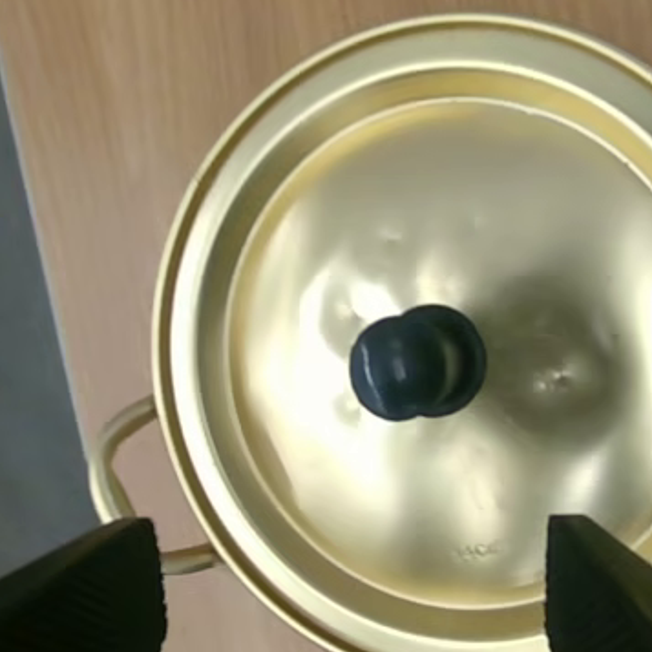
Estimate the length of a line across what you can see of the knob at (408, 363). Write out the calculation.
Physical size ≈ 3.3 cm
Edges: (350, 370), (486, 355)
Size in the image = √((486 − 350)² + (370 − 355)²) = 137 px
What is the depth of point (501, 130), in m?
0.17
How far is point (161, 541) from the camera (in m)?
0.31
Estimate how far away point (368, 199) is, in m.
0.18
